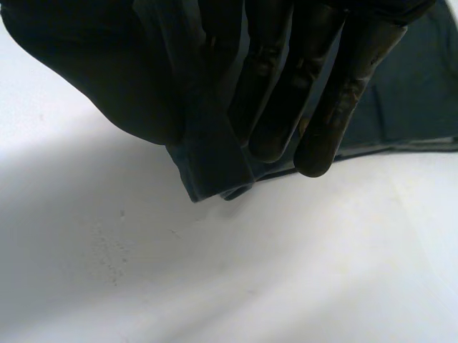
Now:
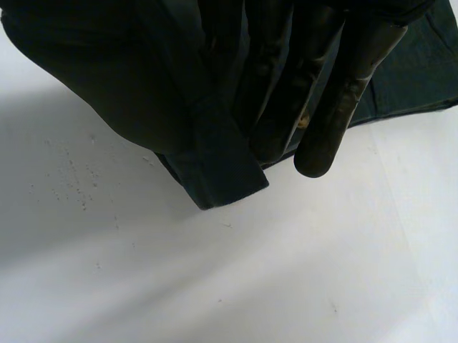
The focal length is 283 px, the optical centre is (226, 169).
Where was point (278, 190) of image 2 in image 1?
[301, 252]
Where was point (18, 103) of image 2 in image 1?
[57, 187]
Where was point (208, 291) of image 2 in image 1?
out of view
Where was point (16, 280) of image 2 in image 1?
out of view
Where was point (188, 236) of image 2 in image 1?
[214, 305]
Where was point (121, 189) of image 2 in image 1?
[149, 263]
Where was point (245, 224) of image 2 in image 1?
[270, 290]
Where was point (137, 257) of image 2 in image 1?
[164, 331]
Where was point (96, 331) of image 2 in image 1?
out of view
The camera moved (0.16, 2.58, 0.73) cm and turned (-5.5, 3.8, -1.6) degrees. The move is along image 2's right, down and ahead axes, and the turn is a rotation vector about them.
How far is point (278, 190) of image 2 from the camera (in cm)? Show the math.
Same point in image 1: (301, 252)
Lens distortion: small
With the camera's turn undone = (301, 252) rotated by (5.5, -3.8, 1.6) degrees = (278, 224)
Parallax in y = 224 - 190 = 34 px
Pixels from centre = 224 - 169 = 55 px
Depth = (focal length * move down - pixels from centre * move ahead) / parallax = (283 * 2.58 - 55 * 0.73) / 34 = (730.14 - 40.15) / 34 = 689.99 / 34 = 20.3 cm
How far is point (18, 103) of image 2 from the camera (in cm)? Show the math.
Same point in image 1: (57, 187)
Lens distortion: small
With the camera's turn undone = (57, 187) rotated by (5.5, -3.8, 1.6) degrees = (31, 155)
Parallax in y = 155 - 103 = 52 px
Pixels from centre = 155 - 169 = -14 px
Depth = (focal length * move down - pixels from centre * move ahead) / parallax = (283 * 2.58 - (-14) * 0.73) / 52 = (730.14 - (-10.22)) / 52 = 740.36 / 52 = 14.2 cm
